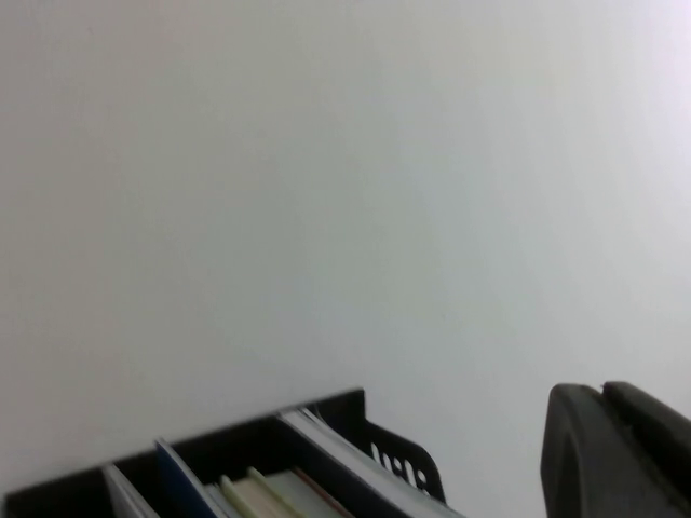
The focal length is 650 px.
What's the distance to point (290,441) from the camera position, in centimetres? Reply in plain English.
The camera is separated from point (290,441) by 42.9 centimetres.

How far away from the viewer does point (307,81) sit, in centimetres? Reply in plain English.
The distance from the camera to point (307,81) is 45.4 centimetres.

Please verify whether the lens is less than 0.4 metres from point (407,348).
no

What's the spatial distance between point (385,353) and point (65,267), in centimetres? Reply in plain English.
Measured in 3D, the distance from point (385,353) to point (65,267) is 24.8 centimetres.

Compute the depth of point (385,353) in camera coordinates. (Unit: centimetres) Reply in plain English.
Point (385,353) has a depth from the camera of 52.4 centimetres.

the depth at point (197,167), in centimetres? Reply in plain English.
The depth of point (197,167) is 42.3 centimetres.

